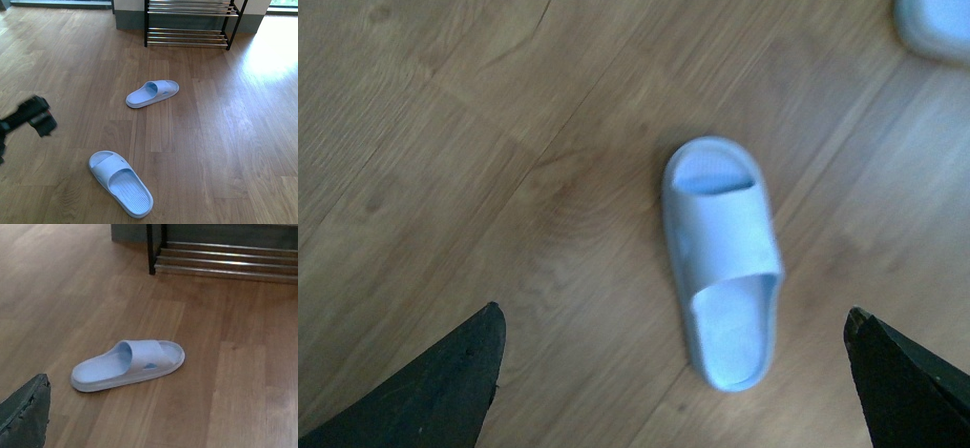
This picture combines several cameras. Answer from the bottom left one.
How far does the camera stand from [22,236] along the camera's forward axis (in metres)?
1.485

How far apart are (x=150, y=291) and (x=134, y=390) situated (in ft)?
1.290

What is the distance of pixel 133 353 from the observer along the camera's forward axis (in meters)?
0.811

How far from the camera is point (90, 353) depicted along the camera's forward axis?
0.904m

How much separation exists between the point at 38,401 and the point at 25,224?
1643 millimetres

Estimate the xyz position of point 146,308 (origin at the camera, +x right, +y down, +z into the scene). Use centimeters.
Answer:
(-0.7, -7.7, 104.3)

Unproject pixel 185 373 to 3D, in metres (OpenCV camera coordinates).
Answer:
(0.079, 0.082, 0.832)

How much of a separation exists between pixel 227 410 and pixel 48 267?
31.70 inches

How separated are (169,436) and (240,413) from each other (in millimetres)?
146

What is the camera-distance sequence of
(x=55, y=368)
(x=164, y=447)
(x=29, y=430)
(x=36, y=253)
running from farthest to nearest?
(x=36, y=253) > (x=55, y=368) > (x=164, y=447) > (x=29, y=430)

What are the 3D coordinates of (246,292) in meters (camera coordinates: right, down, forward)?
(0.285, -0.127, 1.082)

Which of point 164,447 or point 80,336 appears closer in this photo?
point 164,447

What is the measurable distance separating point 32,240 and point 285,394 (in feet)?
3.614

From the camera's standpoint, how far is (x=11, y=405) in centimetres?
8.7

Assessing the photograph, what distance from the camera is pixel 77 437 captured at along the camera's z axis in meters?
0.725

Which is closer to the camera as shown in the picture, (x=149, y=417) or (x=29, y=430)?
(x=29, y=430)

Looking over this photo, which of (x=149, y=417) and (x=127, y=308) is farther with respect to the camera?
(x=127, y=308)

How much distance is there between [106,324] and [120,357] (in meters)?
0.170

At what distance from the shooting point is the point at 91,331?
0.973 metres

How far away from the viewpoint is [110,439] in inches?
28.18

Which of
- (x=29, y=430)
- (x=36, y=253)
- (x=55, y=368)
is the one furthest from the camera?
(x=36, y=253)

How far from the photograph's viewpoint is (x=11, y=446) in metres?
0.083

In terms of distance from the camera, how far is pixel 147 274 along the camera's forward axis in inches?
47.20
